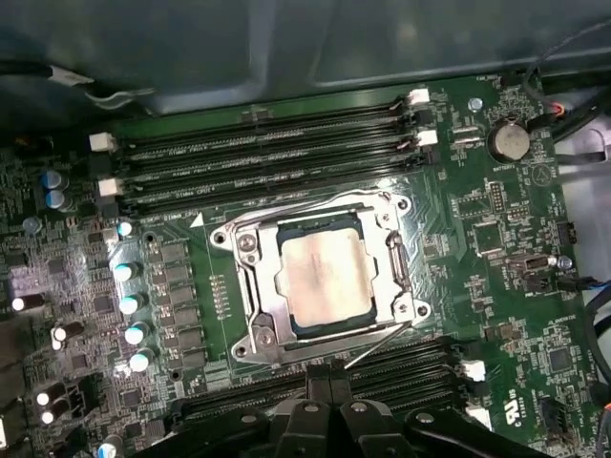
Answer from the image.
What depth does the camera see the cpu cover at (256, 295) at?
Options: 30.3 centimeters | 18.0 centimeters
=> 18.0 centimeters
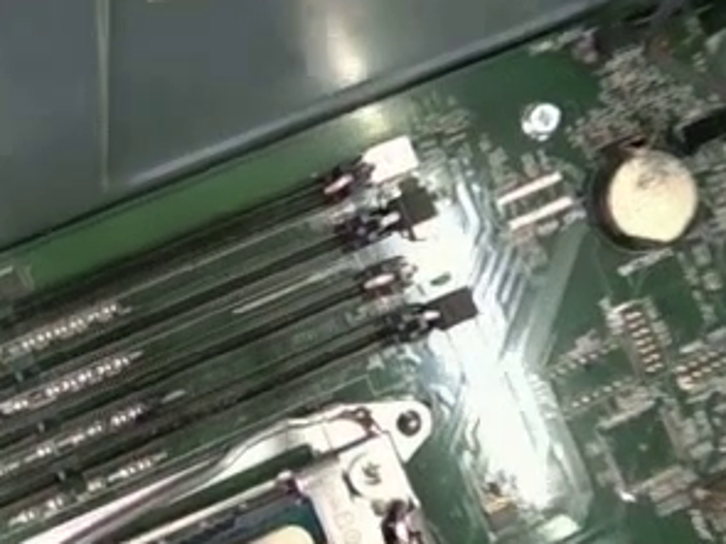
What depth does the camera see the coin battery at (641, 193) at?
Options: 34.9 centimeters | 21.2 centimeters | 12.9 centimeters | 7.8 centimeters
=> 21.2 centimeters
